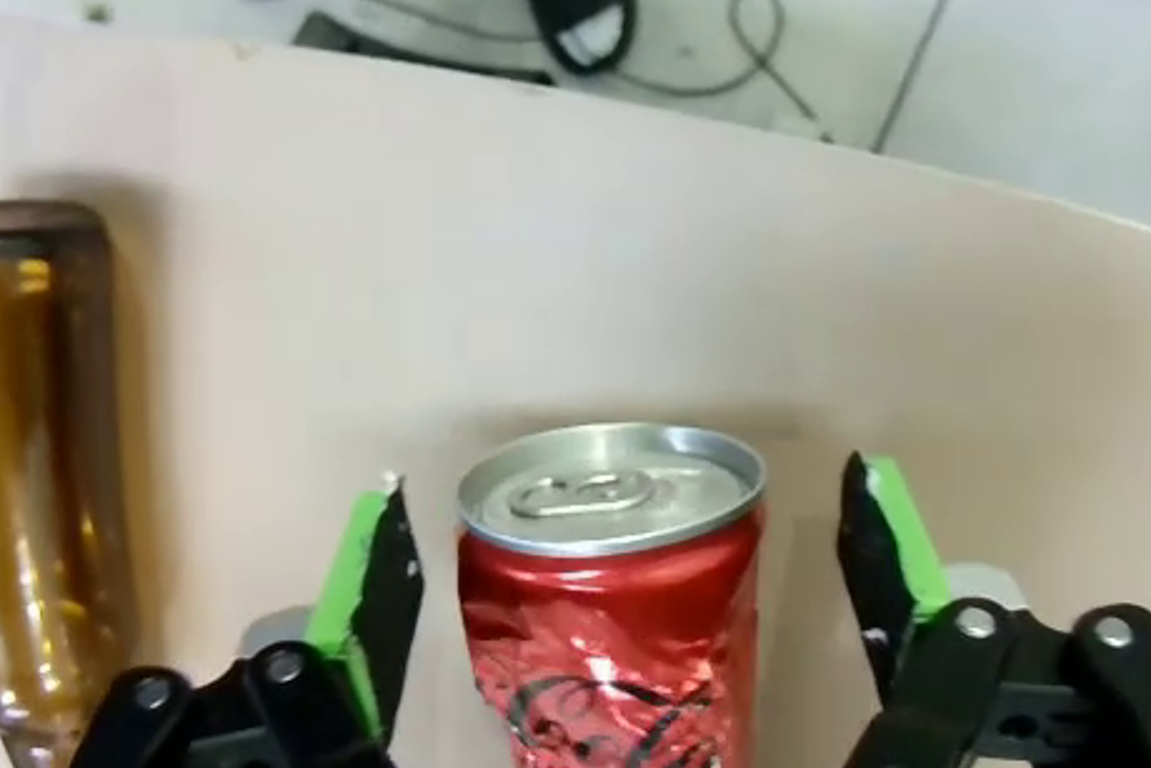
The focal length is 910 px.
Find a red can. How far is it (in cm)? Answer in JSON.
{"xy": [609, 631], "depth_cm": 13.5}
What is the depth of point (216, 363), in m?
0.194
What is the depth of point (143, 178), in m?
0.190
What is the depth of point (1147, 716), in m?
0.078
